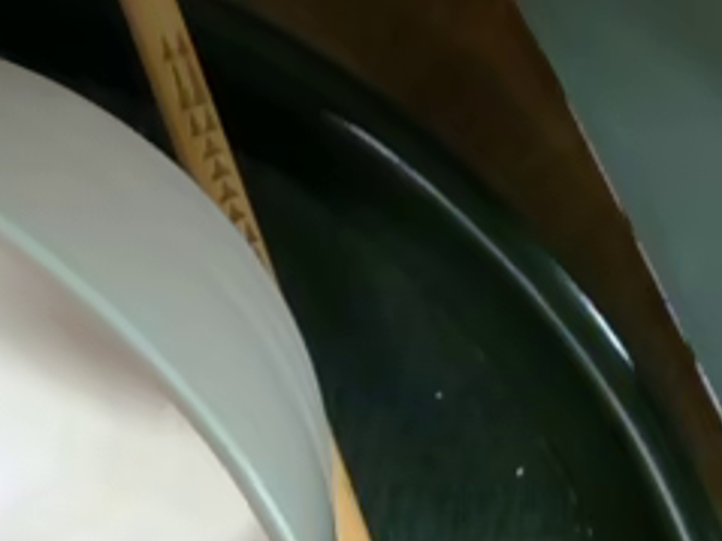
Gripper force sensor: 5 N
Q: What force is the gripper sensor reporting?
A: The gripper sensor reports a force of 5 N.
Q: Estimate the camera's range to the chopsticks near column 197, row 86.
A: 15.0 cm
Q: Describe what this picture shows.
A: A close view of a pale round bowl and a light wooden stick with dark markings, with a dark, shiny, round-edged tray or dish on a brown surface.
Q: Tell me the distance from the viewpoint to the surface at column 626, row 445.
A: 18.4 cm
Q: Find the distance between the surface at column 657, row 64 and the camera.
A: 17.4 cm
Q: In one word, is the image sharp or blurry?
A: Blurry
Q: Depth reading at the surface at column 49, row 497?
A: 13.8 cm
